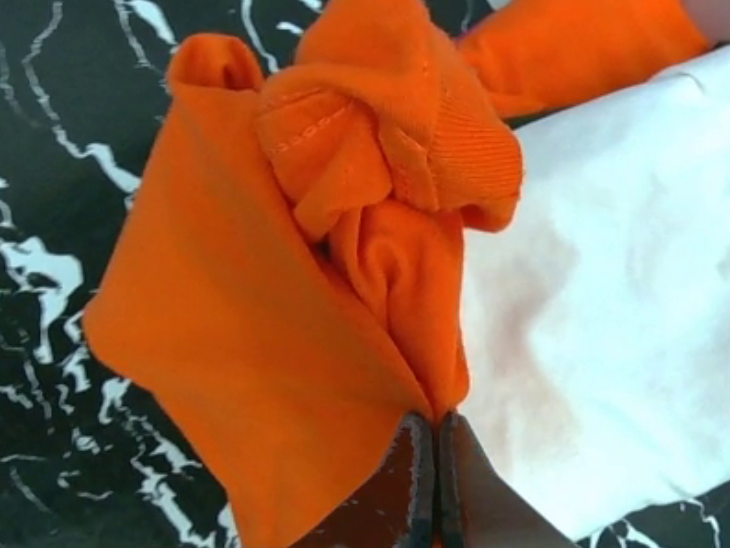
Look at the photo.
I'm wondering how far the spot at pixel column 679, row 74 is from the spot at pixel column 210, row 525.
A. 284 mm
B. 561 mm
A
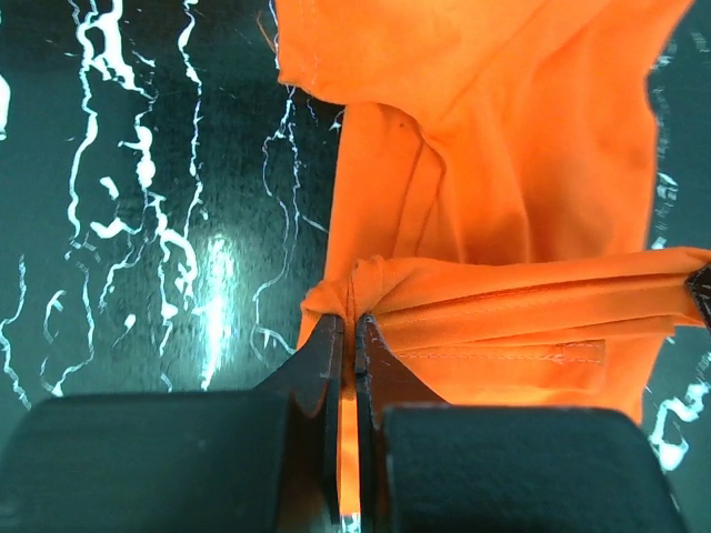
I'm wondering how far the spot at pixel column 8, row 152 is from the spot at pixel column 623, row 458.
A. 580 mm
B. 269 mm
B
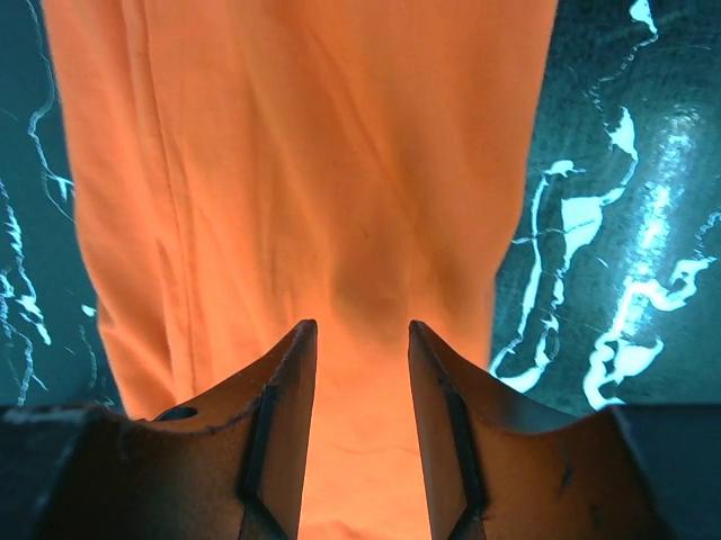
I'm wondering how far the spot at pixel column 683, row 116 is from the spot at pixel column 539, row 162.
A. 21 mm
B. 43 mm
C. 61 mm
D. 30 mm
B
